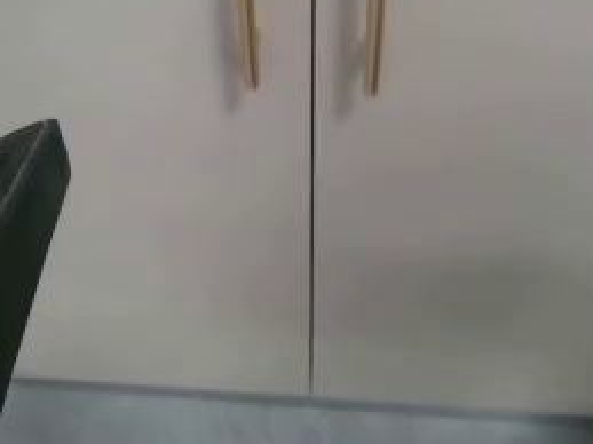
* **the spot at pixel (337, 385) distance from viewpoint:** 77.0 centimetres
* **camera depth of the spot at pixel (184, 294):** 67.1 centimetres
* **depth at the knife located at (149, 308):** knife not visible
